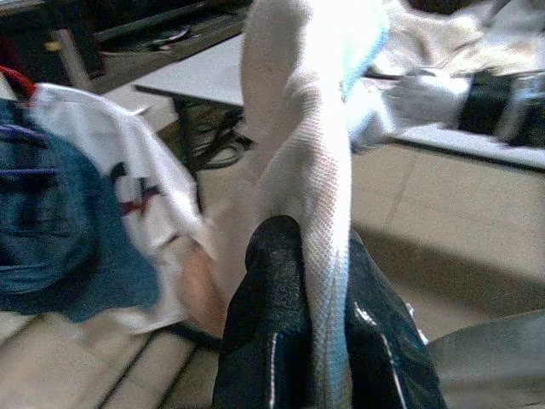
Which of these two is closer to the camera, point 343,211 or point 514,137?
point 343,211

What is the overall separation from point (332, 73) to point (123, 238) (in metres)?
0.549

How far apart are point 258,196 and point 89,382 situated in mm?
1069

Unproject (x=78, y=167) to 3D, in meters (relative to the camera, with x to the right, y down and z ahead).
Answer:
(-0.265, -0.051, 0.455)

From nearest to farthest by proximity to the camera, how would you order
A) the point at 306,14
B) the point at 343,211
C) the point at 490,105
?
the point at 343,211, the point at 306,14, the point at 490,105

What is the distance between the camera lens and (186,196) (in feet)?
1.997

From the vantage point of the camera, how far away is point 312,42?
0.302ft

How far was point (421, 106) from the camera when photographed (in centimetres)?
35.0

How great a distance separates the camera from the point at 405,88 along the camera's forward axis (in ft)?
1.160

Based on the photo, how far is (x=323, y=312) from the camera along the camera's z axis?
2.29 inches

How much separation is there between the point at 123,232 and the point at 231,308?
544 millimetres

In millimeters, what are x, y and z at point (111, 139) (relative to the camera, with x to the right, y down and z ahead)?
(-256, -103, 530)

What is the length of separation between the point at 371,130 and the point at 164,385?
0.861 metres

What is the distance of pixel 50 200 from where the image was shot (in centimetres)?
51.1

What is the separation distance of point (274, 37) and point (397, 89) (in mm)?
288

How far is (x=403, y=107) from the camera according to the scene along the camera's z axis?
0.358 meters

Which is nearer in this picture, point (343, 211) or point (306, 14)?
point (343, 211)

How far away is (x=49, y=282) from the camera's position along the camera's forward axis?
0.464 meters

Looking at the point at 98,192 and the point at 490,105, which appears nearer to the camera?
the point at 490,105

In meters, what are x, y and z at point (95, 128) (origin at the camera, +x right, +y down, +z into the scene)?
(-0.274, -0.117, 0.516)

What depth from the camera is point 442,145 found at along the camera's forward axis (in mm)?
520

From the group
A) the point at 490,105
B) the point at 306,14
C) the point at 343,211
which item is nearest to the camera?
the point at 343,211

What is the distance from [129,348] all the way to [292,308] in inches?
42.79
